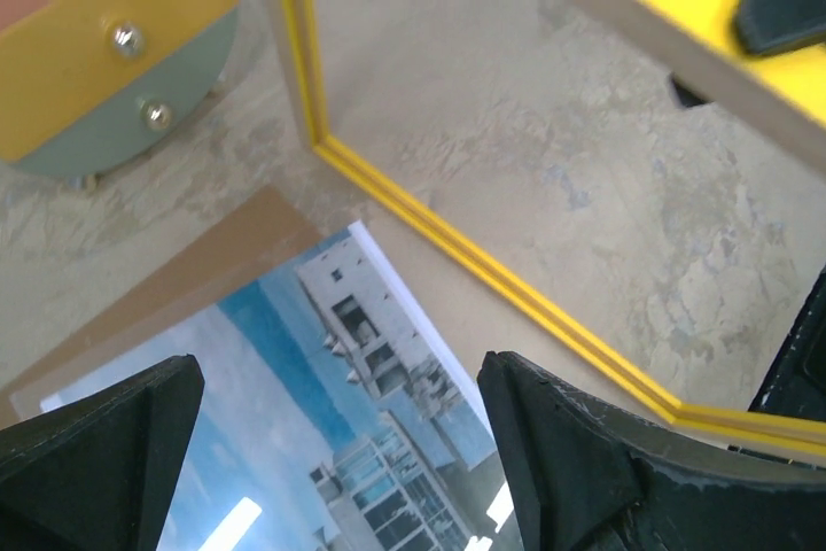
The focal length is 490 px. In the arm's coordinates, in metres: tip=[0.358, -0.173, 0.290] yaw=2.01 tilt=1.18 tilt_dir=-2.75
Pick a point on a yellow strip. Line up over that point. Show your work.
Yellow strip: at (46, 69)
Spot straight below the gripper: (322, 424)
Error right in the picture: about -0.183 m
Error up in the picture: about 0.200 m
Picture right, in the arm's axes = (cos(yaw), sin(yaw)) = (cos(2.01), sin(2.01)) = (-0.425, 0.905)
Picture up, in the arm's axes = (-sin(yaw), cos(yaw)) = (-0.905, -0.425)
Move = error right * picture right + error up * picture up = -0.183 * (-0.425, 0.905) + 0.200 * (-0.905, -0.425) = (-0.103, -0.251) m
Goal = tip + move = (0.358, -0.173) + (-0.103, -0.251) = (0.255, -0.424) m
Length of the move = sqrt((-0.103)^2 + (-0.251)^2) = 0.271 m
Lined up before moving (within 0.02 m)? 0.271 >= 0.02, so no
